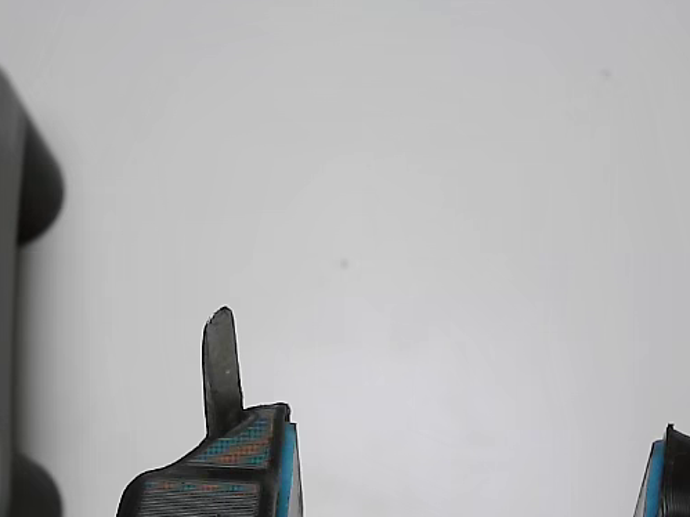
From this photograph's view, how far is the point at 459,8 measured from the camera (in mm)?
340

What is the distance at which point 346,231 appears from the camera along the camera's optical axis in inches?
12.02

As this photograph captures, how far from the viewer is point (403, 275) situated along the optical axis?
0.30m

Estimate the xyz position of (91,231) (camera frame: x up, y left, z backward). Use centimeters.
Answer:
(0.9, 8.6, -31.3)

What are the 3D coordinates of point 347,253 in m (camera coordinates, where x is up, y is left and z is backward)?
(0.002, -0.001, -0.302)

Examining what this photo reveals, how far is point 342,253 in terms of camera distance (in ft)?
0.99

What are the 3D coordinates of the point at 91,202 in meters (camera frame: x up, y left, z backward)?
(0.019, 0.087, -0.317)

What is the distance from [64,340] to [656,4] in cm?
24.7

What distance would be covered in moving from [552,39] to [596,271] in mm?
92

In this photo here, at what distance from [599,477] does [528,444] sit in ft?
0.08

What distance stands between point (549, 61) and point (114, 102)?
15.7 centimetres

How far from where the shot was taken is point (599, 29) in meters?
0.33

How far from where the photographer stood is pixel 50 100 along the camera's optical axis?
13.26 inches

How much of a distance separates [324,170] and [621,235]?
100 mm

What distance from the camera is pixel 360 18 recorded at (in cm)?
34.1

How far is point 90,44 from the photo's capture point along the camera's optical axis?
1.136 ft

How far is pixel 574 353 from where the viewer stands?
0.931 ft

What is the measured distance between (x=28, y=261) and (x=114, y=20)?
104mm
